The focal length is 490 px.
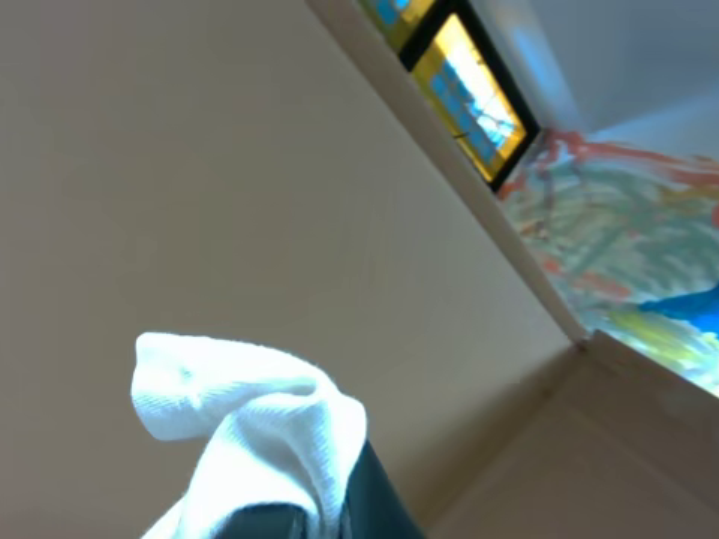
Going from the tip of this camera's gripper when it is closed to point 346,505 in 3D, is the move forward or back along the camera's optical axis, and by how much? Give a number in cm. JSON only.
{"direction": "back", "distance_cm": 3.2}

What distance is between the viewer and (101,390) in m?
0.44

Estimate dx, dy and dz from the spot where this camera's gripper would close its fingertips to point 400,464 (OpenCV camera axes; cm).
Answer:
(6.9, 26.7, 65.7)

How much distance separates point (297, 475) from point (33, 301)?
39.9 centimetres

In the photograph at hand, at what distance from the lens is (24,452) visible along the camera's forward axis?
0.42 metres

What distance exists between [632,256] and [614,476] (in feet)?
6.42

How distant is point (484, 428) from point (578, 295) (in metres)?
1.90

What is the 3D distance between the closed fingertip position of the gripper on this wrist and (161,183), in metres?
0.36

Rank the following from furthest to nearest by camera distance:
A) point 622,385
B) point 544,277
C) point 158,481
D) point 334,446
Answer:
point 622,385
point 544,277
point 158,481
point 334,446

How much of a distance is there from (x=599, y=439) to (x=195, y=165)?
0.77 metres

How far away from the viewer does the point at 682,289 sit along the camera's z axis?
2.26 m

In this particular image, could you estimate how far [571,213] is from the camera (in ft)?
9.02

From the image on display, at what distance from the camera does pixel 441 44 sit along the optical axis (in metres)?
2.68

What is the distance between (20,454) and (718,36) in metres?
2.58

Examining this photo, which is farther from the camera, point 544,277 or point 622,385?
point 622,385

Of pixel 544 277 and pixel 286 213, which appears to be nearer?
pixel 286 213

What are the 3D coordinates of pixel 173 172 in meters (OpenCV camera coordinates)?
(-0.157, -0.081, 0.399)

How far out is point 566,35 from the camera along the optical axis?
95.83 inches

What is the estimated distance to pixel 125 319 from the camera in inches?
16.74

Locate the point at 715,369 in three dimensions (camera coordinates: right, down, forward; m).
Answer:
(1.437, 0.404, 2.044)

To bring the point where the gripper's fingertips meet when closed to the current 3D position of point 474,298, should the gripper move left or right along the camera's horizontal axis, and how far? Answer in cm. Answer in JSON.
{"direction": "right", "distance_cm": 16.4}

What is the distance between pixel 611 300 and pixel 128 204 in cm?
246.9

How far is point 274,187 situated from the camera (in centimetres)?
45.5

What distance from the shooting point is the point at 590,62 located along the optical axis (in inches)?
97.41

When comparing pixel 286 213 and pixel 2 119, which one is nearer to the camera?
pixel 2 119

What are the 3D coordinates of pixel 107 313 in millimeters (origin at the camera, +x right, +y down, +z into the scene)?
(-223, 39, 413)

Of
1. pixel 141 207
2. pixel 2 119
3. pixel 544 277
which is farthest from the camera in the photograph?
pixel 544 277
